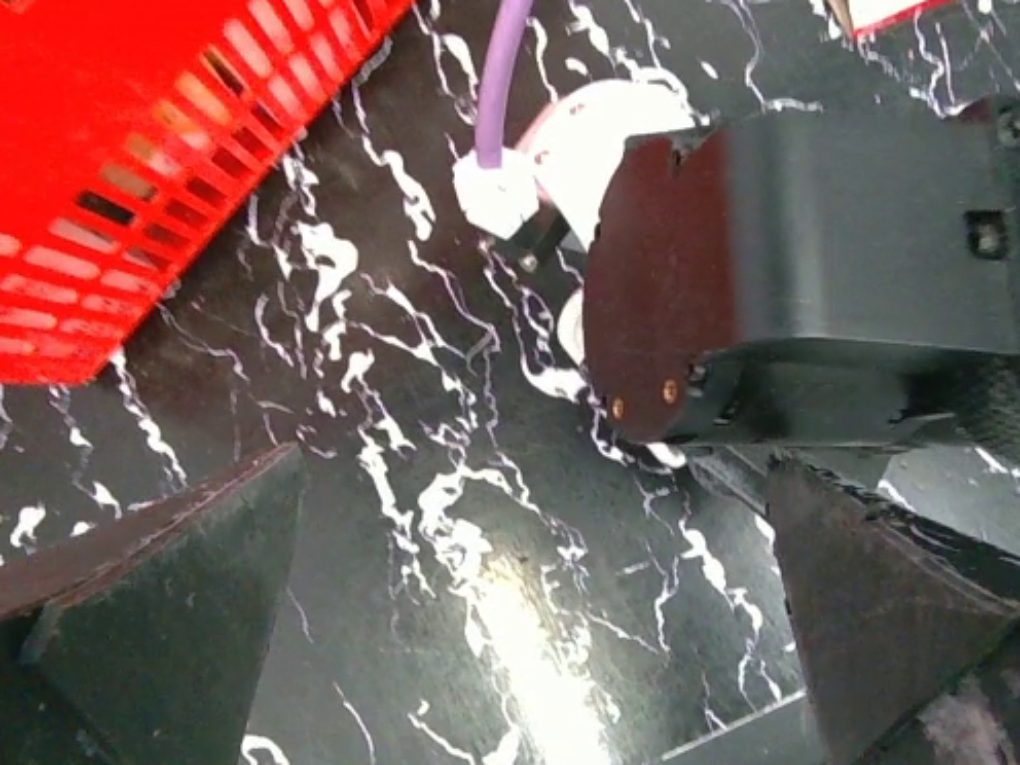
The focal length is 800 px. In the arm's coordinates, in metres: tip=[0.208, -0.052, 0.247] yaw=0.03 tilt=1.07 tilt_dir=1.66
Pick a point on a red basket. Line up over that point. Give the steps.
Red basket: at (114, 29)
Spot straight below the gripper: (590, 496)
Error right in the image ≈ -0.159 m
Error up in the image ≈ 0.156 m
Image right, in the arm's axes = (cos(yaw), sin(yaw)) = (cos(0.03), sin(0.03)) = (1.000, 0.030)
Image up, in the arm's axes = (-sin(yaw), cos(yaw)) = (-0.030, 1.000)
Move = error right * image right + error up * image up = -0.159 * (1.000, 0.030) + 0.156 * (-0.030, 1.000) = (-0.164, 0.151) m
Target = tip + move = (0.208, -0.052) + (-0.164, 0.151) = (0.044, 0.099) m
Distance to move = sqrt((-0.164)^2 + 0.151^2) = 0.223 m
Lined up already (within 0.02 m)? 0.223 >= 0.02, so no
